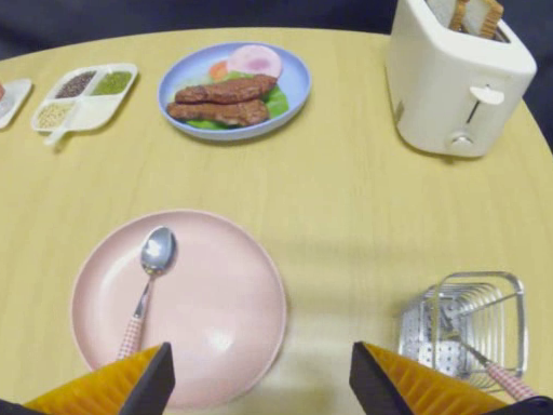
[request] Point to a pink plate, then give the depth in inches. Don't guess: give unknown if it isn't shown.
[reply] (x=219, y=326), 11 inches
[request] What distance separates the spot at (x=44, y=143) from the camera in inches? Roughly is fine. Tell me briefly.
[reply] About 17 inches from the camera.
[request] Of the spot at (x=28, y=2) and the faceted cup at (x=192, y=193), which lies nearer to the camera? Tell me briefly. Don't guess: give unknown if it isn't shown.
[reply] unknown
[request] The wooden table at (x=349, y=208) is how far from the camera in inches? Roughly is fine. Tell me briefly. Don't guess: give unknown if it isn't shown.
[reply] Its depth is about 14 inches.
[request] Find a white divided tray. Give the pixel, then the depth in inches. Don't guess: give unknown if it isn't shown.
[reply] (x=85, y=97), 17 inches
